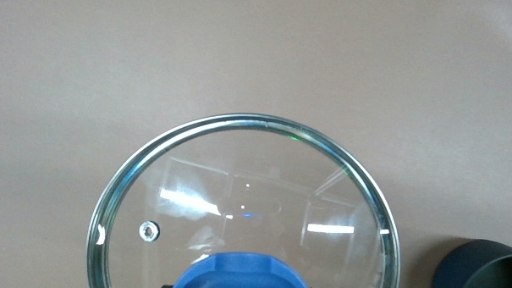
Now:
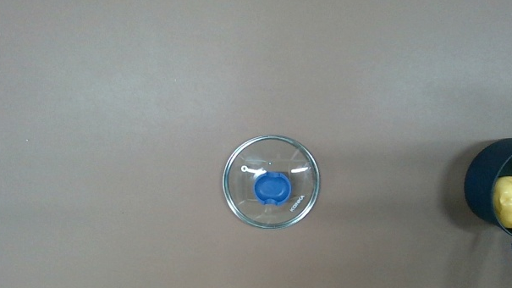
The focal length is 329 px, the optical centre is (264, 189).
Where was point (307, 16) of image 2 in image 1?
[288, 66]
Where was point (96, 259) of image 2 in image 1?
[2, 285]
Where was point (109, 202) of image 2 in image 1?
[31, 223]
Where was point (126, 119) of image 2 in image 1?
[69, 137]
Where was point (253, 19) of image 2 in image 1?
[229, 58]
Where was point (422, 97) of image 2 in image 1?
[400, 177]
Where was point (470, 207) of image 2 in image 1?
out of view
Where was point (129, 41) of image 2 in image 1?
[90, 53]
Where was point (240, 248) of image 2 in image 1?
out of view
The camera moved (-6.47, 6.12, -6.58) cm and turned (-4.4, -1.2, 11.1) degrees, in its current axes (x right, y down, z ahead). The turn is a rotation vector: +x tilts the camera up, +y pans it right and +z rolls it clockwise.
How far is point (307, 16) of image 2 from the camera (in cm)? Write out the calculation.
Same point in image 1: (288, 66)
Lens distortion: small
Without the rotation = (288, 66) rotated by (4.4, 1.2, -11.1) degrees = (268, 33)
Disparity in x = 268 - 307 = -39 px
Pixels from centre = 268 - 264 = 4 px
Depth = (focal length · move right - pixels from centre · move ahead) / disparity = (329 · (-6.47) - 4 · (-6.58)) / (-39) = (-2128.63 - (-26.32)) / (-39) = -2102.31 / (-39) = 53.9 cm
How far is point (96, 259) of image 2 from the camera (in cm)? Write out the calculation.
Same point in image 1: (2, 285)
Lens distortion: small
Without the rotation = (2, 285) rotated by (4.4, 1.2, -11.1) degrees = (39, 303)
Disparity in x = 39 - 96 = -57 px
Pixels from centre = 39 - 264 = -225 px
Depth = (focal length · move right - pixels from centre · move ahead) / disparity = (329 · (-6.47) - (-225) · (-6.58)) / (-57) = (-2128.63 - 1480.5) / (-57) = -3609.13 / (-57) = 63.3 cm
